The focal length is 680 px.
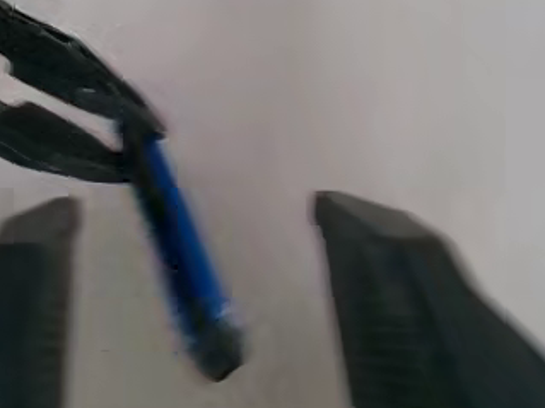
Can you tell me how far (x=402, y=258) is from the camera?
78 mm

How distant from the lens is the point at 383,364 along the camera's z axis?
0.257ft

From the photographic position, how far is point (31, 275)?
72mm

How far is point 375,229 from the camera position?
3.32 inches

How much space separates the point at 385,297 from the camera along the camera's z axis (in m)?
0.08

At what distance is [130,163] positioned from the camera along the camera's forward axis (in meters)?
0.20

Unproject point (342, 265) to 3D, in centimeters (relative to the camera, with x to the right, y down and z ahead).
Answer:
(0.9, 0.8, 9.1)

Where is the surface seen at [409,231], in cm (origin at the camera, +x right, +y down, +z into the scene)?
(1.6, 0.3, 8.4)

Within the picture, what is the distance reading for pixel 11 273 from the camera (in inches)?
2.82

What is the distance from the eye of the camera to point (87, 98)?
19.7 centimetres

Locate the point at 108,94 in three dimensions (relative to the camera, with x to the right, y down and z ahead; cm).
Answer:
(-4.9, -3.3, 19.7)

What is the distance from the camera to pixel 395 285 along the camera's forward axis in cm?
7.6
